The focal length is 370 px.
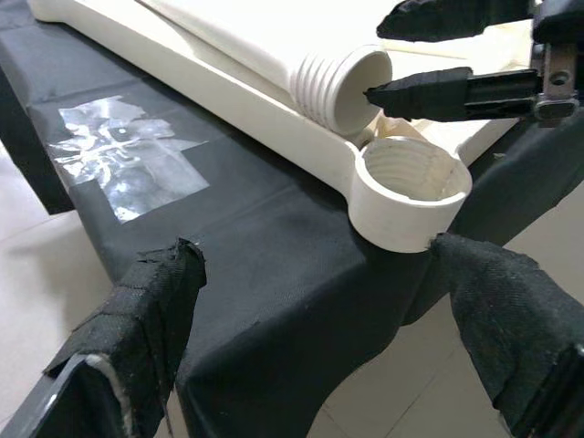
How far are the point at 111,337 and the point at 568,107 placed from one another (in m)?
0.184

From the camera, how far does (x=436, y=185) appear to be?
222mm

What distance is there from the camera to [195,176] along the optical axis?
0.259 m

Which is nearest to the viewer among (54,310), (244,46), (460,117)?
(460,117)

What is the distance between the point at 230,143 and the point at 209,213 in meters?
0.072

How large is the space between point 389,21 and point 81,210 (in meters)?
0.219

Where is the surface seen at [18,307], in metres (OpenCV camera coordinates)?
(-0.688, 0.220, 0.926)

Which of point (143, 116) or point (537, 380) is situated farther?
point (143, 116)

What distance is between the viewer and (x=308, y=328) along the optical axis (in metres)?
0.215

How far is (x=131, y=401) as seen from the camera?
64 millimetres

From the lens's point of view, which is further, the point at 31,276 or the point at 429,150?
the point at 31,276

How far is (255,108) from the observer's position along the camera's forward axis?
10.44 inches

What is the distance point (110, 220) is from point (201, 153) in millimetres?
80

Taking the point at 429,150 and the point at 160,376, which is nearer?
the point at 160,376

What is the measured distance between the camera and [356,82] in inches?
8.08

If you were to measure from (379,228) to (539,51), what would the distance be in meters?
0.112

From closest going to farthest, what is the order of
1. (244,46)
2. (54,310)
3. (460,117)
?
(460,117), (244,46), (54,310)

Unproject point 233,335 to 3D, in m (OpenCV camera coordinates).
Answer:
(-0.030, 0.058, 0.185)

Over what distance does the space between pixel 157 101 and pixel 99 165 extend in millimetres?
80

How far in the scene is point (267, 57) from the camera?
272 millimetres

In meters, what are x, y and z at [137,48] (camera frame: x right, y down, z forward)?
(-0.146, -0.160, 0.346)

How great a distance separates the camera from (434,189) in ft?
0.735

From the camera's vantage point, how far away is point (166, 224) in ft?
0.756
